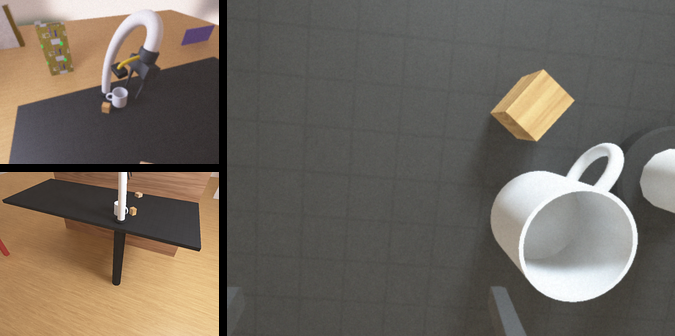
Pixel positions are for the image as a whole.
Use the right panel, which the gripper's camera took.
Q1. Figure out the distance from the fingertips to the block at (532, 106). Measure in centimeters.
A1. approximately 21.2 centimeters

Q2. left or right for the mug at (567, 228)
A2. right

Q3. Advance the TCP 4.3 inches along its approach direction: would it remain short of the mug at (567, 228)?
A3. yes

